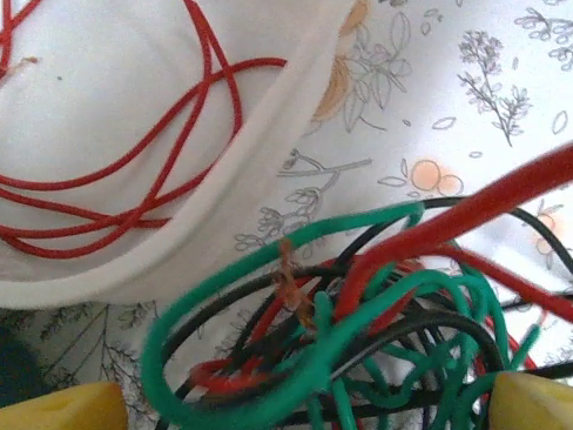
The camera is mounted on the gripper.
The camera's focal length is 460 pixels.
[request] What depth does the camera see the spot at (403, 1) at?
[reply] 20.4 centimetres.
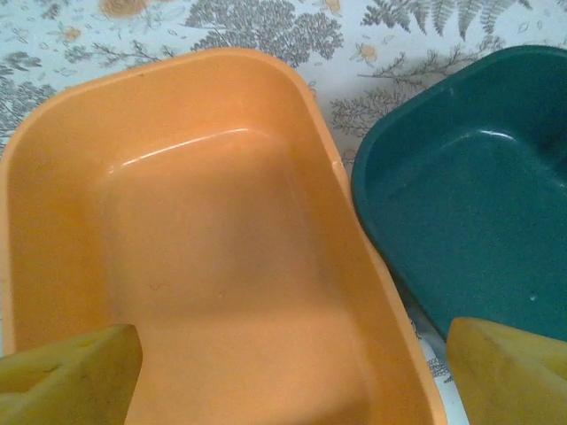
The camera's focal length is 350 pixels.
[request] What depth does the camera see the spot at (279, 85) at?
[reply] 21.1 centimetres.
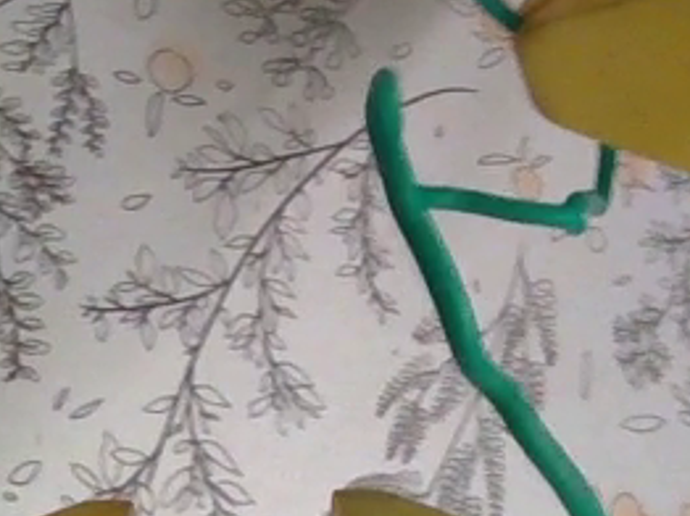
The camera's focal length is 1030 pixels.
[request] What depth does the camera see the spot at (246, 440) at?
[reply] 17.9 centimetres.
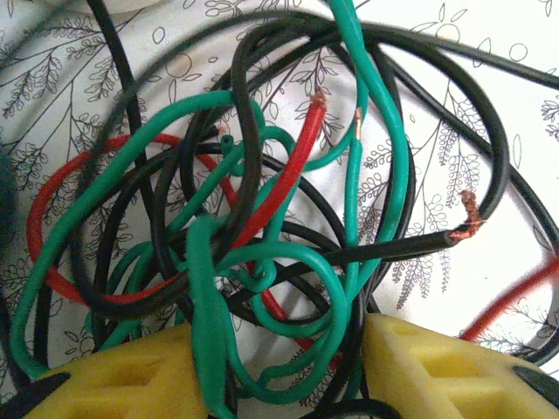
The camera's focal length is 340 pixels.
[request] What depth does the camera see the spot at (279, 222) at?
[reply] 8.7 centimetres.
